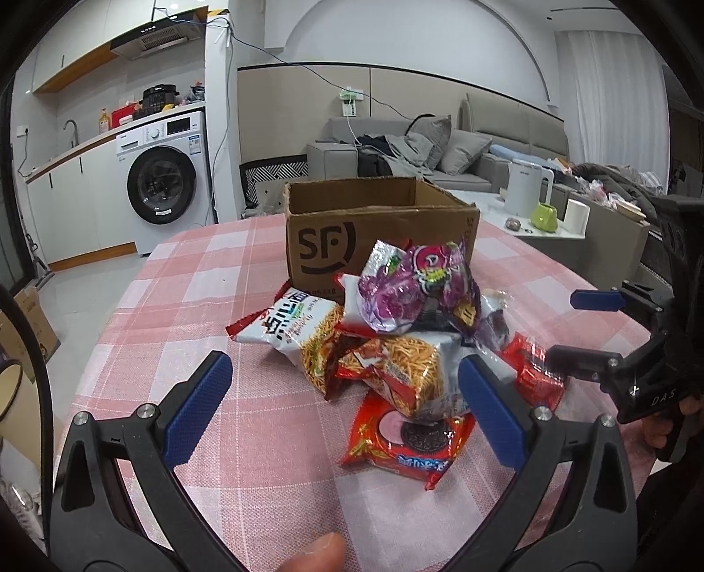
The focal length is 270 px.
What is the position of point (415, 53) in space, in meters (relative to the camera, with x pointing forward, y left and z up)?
(1.767, -0.640, 2.009)

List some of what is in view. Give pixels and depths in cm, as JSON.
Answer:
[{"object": "side table", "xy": [532, 232], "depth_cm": 79.1}, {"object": "sofa", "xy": [456, 181], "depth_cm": 161.7}, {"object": "white kettle", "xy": [526, 188], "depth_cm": 89.2}, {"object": "red Oreo-style packet", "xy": [405, 436], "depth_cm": 14.5}, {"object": "open SF cardboard box", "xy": [374, 232], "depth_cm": 26.8}, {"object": "purple packet", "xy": [408, 286], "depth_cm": 17.3}]

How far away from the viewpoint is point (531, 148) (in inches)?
89.50

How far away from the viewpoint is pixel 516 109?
2.065 m

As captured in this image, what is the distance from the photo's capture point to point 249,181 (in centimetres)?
203.6

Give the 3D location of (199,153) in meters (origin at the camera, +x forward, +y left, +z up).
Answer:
(1.363, 0.891, 0.747)

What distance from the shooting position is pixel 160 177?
4.632 ft

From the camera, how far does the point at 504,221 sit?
2.861ft

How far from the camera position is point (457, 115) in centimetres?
208.2

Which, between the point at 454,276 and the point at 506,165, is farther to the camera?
the point at 506,165

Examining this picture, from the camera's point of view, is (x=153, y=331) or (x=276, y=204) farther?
(x=276, y=204)

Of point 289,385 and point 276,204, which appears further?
point 276,204

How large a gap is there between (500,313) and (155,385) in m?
0.317

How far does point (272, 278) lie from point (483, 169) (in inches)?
78.47

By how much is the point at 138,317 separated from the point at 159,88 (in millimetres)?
2058

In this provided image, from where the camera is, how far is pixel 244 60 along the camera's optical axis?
61.18 inches

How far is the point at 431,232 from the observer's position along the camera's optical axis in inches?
10.94

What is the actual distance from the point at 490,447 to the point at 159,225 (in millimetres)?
1952
